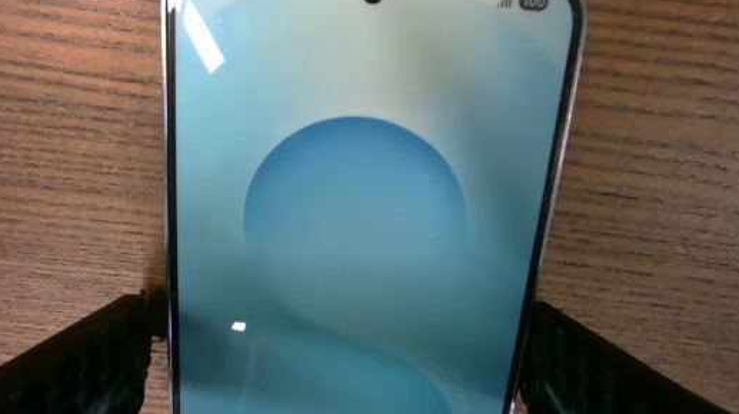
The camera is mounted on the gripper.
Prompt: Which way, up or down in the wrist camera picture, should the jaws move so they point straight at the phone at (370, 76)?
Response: Up

